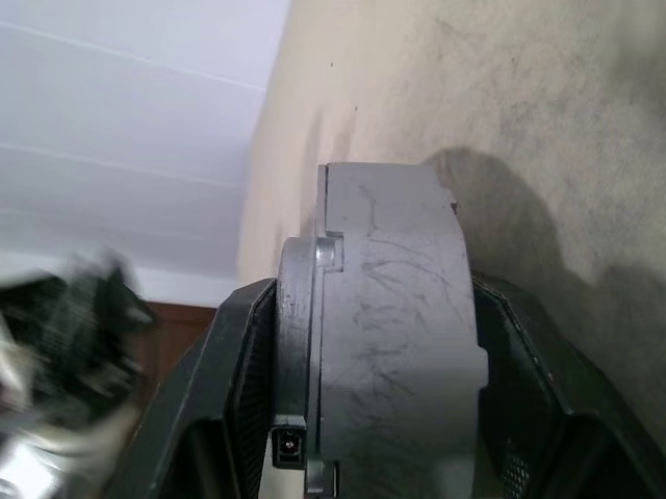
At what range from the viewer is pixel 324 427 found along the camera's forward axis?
6.6 cm

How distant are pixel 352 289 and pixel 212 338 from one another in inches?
1.00

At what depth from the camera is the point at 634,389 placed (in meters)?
0.07

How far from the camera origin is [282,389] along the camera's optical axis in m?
0.08

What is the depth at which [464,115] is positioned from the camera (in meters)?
0.12

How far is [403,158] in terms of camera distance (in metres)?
0.15

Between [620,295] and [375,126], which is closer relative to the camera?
[620,295]

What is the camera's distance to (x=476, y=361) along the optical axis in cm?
6.7

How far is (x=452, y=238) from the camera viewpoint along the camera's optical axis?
7.9 centimetres

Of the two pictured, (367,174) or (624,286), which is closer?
(624,286)

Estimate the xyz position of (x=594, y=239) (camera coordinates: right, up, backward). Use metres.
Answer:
(0.050, 0.002, -0.076)

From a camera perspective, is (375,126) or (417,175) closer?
(417,175)

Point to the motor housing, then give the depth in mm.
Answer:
(390, 323), 69 mm

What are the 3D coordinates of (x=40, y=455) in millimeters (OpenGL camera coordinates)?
(-168, -121, -237)

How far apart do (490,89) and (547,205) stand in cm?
3.9

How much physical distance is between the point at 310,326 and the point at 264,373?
0.51 inches

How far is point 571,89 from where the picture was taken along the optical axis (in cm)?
8.3

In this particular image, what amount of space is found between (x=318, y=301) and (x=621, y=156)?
2.34 inches
